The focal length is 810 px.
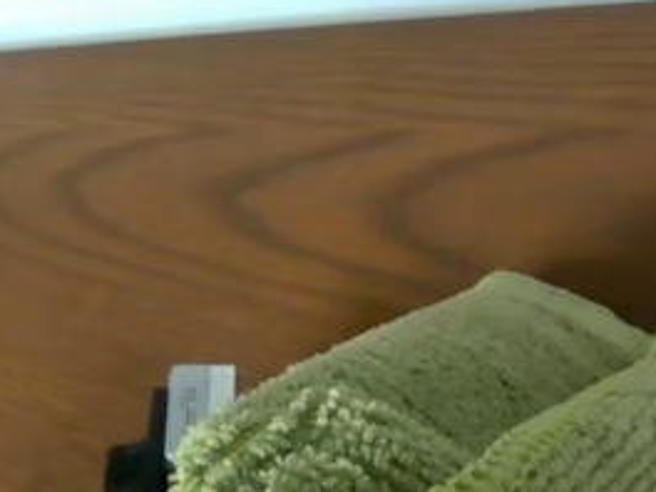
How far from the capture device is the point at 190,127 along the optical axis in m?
0.444

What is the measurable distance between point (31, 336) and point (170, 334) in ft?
0.303

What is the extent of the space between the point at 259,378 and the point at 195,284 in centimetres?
6.5

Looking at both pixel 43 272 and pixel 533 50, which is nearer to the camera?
pixel 533 50

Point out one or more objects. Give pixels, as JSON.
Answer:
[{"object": "cloth", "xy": [590, 443]}]

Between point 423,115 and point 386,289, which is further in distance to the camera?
point 423,115

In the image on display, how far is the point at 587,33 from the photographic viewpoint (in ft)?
1.228

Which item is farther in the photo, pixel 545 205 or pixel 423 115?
pixel 423 115

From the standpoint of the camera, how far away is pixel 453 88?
1.274ft

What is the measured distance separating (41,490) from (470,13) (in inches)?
12.31

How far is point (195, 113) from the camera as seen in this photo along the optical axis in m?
0.448

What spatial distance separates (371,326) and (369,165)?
0.265 feet

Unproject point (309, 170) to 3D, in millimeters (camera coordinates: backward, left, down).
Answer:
(-400, 11, -37)

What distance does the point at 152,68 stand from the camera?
18.81 inches

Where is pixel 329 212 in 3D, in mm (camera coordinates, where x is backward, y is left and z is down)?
(-385, 1, -15)

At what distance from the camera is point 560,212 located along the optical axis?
0.342 meters

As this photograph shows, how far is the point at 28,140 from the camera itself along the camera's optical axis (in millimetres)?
496

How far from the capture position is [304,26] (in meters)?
0.490
